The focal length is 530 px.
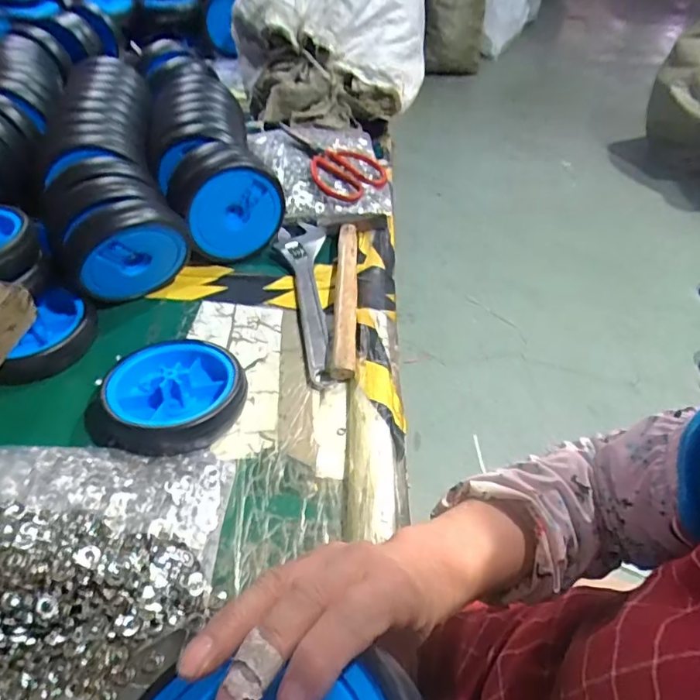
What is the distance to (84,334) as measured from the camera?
0.557 meters

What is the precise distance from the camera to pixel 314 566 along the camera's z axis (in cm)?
24.0

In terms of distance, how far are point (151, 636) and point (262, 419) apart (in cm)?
21.0

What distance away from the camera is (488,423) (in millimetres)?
1439

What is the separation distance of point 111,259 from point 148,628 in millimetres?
370

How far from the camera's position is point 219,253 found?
66.4 cm

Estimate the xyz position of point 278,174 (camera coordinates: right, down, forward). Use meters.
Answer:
(-0.106, -0.260, 0.782)

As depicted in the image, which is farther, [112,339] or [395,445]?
[112,339]

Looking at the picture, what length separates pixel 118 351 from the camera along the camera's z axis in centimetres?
58.0

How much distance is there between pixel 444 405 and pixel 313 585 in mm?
1269

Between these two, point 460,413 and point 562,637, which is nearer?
point 562,637

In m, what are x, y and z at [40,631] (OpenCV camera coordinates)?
(-0.211, 0.192, 0.359)

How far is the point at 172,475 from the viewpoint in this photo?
45.1 centimetres

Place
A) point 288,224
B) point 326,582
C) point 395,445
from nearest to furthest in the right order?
1. point 326,582
2. point 395,445
3. point 288,224

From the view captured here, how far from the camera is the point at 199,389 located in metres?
0.518

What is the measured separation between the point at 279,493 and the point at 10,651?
213 millimetres

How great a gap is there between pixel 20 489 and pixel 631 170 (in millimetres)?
2672

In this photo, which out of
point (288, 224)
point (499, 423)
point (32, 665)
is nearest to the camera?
point (32, 665)

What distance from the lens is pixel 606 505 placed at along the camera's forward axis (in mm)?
358

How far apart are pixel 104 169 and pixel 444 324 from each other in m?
1.252

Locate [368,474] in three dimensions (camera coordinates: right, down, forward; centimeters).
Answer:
(1.6, 10.9, 46.2)

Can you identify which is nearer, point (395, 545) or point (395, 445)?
point (395, 545)

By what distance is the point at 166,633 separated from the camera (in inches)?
14.63
